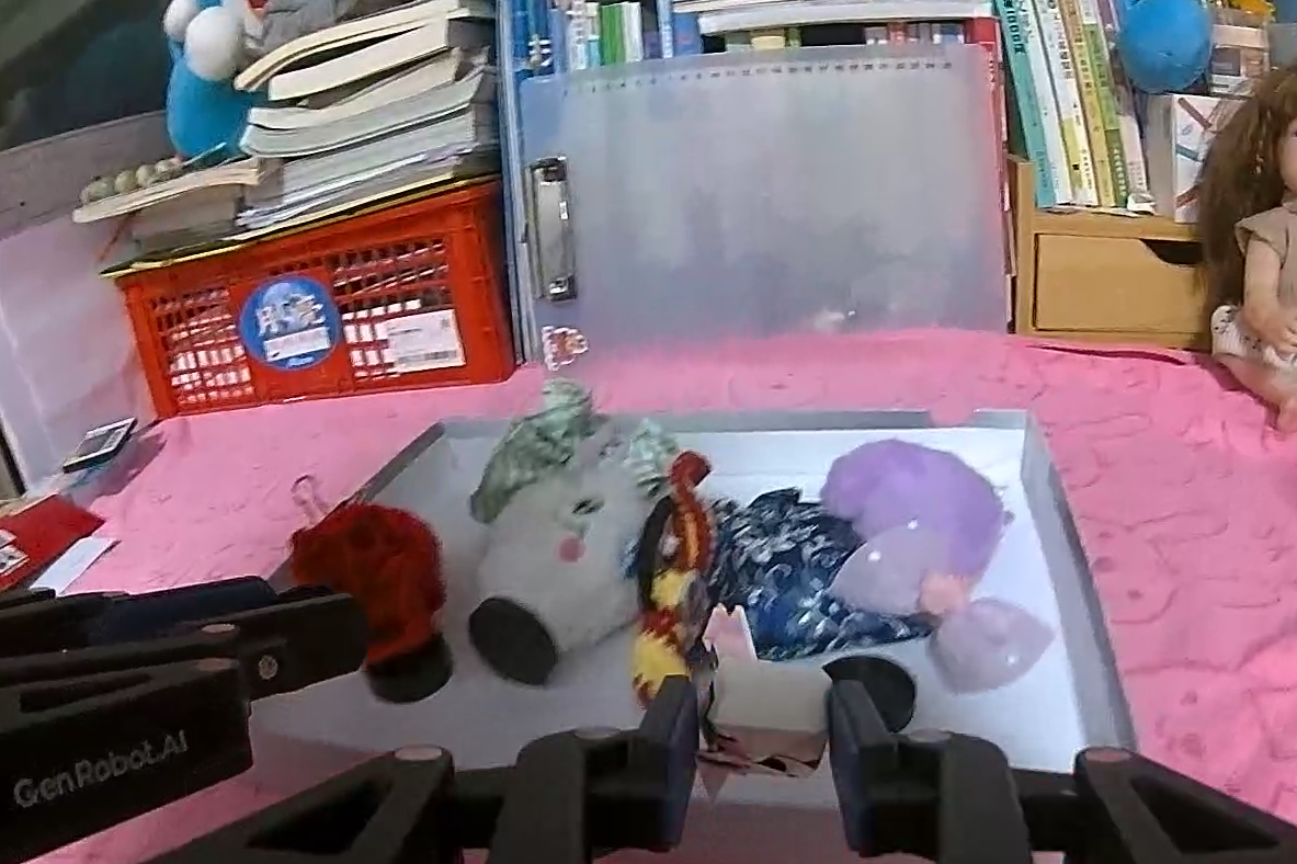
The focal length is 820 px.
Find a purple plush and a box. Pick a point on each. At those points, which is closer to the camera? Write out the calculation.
Purple plush: at (889, 484), depth ~ 30.7 cm
Box: at (1182, 123), depth ~ 48.2 cm
Compare the depths: 30.7 < 48.2
Answer: purple plush
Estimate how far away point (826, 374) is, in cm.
50.7
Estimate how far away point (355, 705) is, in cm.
26.5
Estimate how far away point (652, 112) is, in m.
0.507
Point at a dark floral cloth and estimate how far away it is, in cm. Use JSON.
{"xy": [780, 548], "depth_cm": 27.5}
